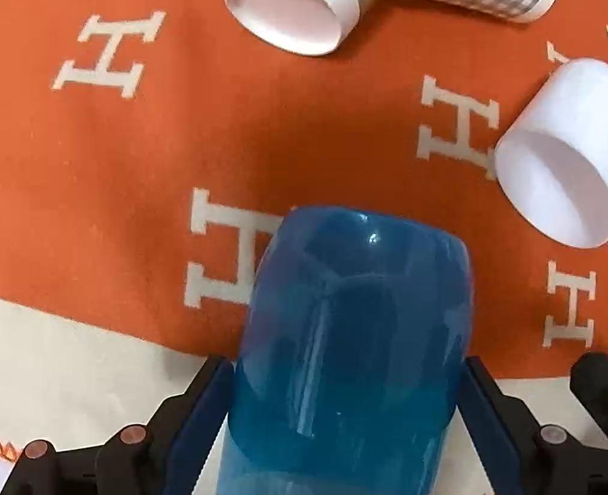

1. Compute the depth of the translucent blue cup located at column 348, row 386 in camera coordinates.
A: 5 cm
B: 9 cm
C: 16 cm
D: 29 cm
B
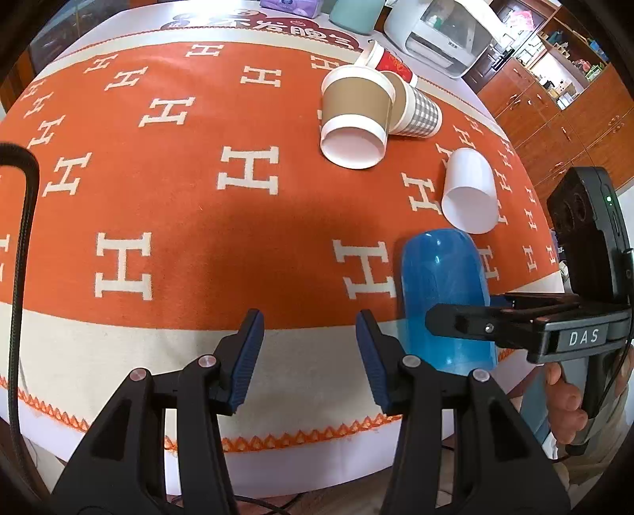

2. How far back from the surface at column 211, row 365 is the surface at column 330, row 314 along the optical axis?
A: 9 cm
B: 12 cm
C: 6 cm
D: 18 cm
A
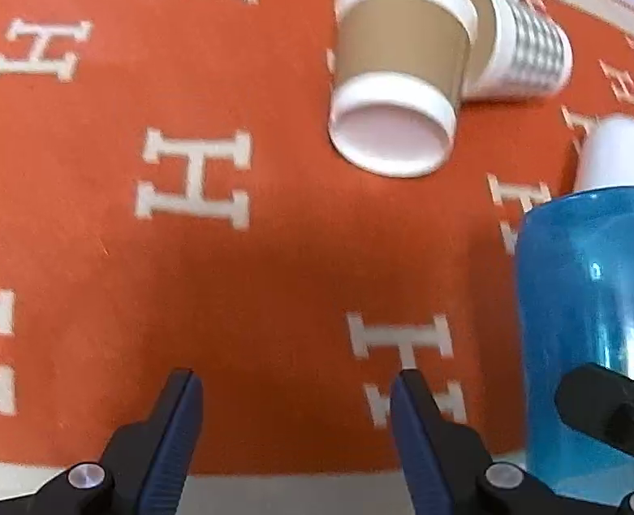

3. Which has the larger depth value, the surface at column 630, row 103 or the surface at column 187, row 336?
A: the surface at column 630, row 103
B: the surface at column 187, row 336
A
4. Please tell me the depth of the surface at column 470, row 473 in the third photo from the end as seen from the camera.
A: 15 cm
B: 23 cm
A
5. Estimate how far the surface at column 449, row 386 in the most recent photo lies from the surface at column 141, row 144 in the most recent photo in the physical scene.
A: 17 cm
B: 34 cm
A
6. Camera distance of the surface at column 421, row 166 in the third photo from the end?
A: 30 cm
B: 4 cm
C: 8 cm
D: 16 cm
D
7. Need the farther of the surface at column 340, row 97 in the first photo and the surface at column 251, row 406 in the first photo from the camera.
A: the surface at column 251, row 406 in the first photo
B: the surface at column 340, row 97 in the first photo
B
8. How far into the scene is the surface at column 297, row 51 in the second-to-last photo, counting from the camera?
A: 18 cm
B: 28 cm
B
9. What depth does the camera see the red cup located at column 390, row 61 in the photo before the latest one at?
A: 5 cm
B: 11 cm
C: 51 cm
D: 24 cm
D
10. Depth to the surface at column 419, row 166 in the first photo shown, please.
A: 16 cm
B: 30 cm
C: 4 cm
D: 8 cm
A
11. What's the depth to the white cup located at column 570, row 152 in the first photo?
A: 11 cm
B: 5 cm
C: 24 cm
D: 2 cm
A
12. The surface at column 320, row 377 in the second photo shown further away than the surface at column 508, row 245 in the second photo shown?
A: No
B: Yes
A
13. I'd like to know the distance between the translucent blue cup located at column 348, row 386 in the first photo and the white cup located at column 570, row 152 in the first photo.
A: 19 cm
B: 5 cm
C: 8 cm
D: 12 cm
D
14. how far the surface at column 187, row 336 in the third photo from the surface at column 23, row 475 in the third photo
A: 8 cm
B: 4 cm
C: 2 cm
A
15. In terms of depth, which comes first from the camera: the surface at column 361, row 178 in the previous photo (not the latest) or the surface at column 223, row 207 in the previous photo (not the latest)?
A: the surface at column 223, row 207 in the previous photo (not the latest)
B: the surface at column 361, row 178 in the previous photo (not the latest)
A
